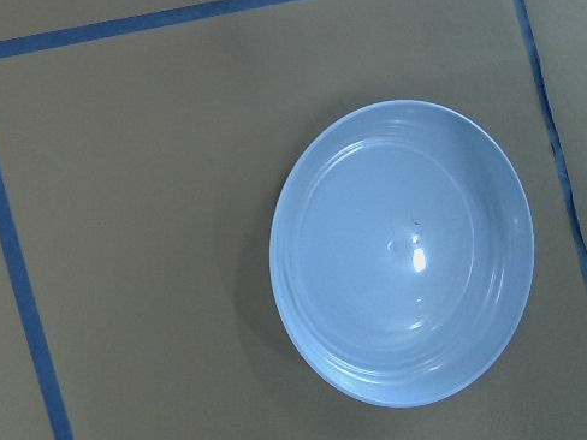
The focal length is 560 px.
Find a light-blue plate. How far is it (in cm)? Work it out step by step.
Position in the image: (402, 242)
Edge pixels: (401, 100), (401, 405)
Size in the image = 405 - 100 = 305 px
Physical size ≈ 20.3 cm
Distance = focal length · physical size / size in the image = 560 · 20.3 / 305 = 37.3 cm
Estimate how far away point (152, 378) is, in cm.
35.6
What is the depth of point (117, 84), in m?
0.356
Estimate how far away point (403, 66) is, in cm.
41.7
